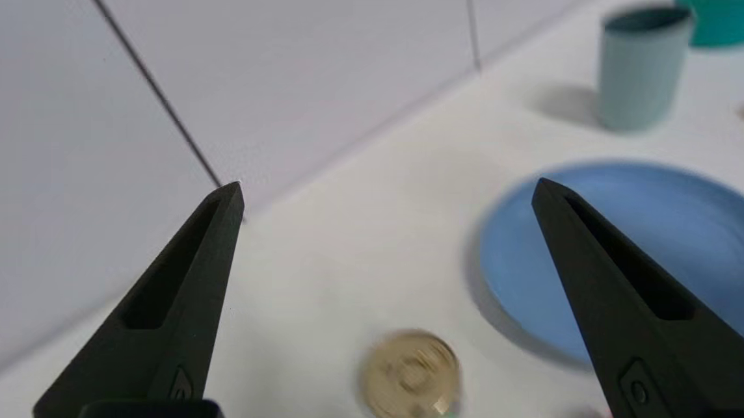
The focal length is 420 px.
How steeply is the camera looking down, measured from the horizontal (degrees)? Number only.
40
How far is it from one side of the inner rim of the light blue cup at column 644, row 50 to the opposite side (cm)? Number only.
6.8
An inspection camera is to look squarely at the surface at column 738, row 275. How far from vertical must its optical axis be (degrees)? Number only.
28
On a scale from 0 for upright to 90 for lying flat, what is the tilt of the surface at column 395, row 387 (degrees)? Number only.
88
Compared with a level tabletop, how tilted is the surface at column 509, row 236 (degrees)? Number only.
33
